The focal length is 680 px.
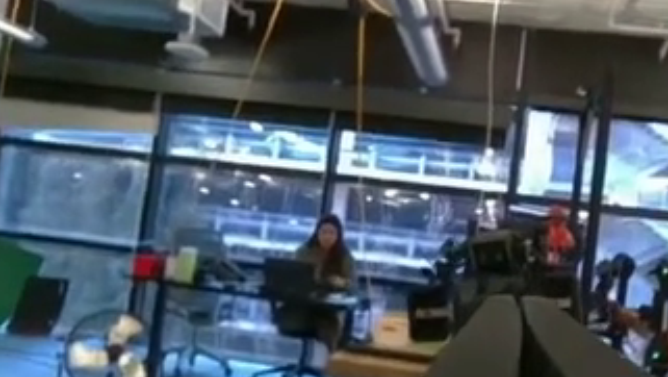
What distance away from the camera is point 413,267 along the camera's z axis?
4.897 metres

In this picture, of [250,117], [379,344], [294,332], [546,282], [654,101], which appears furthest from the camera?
[250,117]

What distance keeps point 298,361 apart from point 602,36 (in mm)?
3203

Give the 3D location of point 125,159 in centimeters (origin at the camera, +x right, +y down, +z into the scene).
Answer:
(-154.1, -21.6, 548.6)

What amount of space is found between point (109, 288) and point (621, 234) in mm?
3799

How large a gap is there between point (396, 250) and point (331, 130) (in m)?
1.031

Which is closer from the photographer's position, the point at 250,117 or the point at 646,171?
the point at 646,171

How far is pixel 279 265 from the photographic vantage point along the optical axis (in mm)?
4325

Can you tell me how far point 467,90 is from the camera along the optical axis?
4.970 m

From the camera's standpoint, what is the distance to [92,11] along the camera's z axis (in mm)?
5260

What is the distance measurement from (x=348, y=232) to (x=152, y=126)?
1723mm

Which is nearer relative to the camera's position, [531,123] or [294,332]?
[294,332]

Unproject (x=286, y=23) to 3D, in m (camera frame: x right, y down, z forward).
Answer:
(-0.344, -1.262, 5.373)

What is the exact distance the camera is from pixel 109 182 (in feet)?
18.007

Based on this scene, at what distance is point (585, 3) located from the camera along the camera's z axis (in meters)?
4.362

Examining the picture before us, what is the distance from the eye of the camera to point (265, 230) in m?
5.192

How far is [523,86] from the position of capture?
16.002ft

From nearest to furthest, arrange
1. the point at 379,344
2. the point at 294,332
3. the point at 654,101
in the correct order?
the point at 379,344
the point at 294,332
the point at 654,101

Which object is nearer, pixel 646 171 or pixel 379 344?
pixel 379 344

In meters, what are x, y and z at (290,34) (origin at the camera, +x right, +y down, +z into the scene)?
(-0.311, -1.179, 5.353)

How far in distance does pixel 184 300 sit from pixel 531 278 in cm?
427.1

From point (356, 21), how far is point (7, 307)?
10.405 ft

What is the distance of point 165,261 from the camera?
442.2cm
